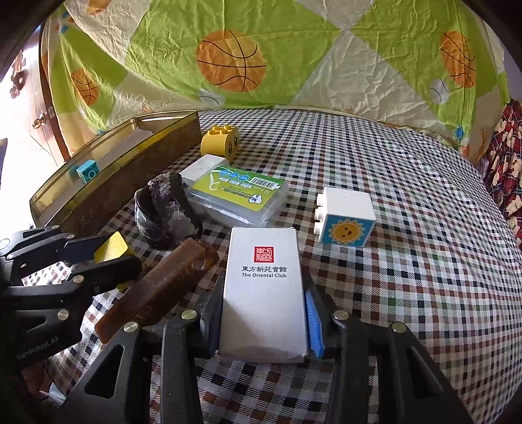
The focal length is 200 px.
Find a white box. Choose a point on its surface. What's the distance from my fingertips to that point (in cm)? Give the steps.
Where the fingertips would meet: at (265, 279), depth: about 12.9 cm
White box: at (263, 318), depth: about 8.7 cm
Ahead = object depth - fingertip depth = 8.7 - 12.9 = -4.2 cm
Right of the fingertips: about -0.1 cm
Down from the fingertips: about 0.8 cm
Straight-line distance = sqrt(ahead^2 + right^2 + down^2) = sqrt((-4.2)^2 + (-0.1)^2 + 0.8^2) = 4.3 cm
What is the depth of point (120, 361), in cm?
4.7
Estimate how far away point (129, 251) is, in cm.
11.3
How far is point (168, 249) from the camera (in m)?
0.15
